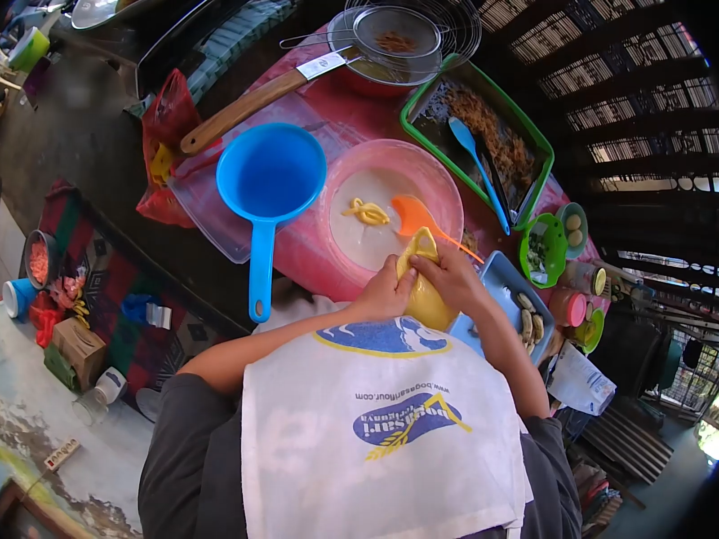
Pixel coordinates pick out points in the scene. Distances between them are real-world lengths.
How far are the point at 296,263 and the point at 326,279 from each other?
57mm

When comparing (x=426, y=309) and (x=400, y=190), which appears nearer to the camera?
(x=426, y=309)

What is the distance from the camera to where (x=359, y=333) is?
0.236 m

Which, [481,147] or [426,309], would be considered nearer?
[426,309]

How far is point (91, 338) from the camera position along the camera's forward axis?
0.943 metres

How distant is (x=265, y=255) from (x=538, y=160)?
65.5 cm

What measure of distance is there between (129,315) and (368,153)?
1362 millimetres

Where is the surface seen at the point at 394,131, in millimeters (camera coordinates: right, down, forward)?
(73, -275, 501)

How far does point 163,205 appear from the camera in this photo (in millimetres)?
413

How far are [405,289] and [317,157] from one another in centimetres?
20.8

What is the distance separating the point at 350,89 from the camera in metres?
0.454

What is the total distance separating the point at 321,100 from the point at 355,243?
284 mm

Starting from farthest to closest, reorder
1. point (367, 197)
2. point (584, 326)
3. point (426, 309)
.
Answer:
point (584, 326)
point (367, 197)
point (426, 309)

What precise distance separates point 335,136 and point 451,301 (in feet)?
1.145

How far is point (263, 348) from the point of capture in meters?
0.251

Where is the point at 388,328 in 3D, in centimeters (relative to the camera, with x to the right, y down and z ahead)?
(2.7, 5.4, 25.0)

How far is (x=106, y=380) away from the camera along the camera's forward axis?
0.929 metres

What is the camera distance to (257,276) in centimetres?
30.8

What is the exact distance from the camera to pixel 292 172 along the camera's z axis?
371mm

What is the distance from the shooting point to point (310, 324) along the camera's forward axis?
11.14 inches

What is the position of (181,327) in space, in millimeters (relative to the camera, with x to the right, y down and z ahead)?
(-849, 278, 1103)

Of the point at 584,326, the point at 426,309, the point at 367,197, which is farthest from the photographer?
the point at 584,326

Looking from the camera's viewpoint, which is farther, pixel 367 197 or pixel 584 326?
pixel 584 326
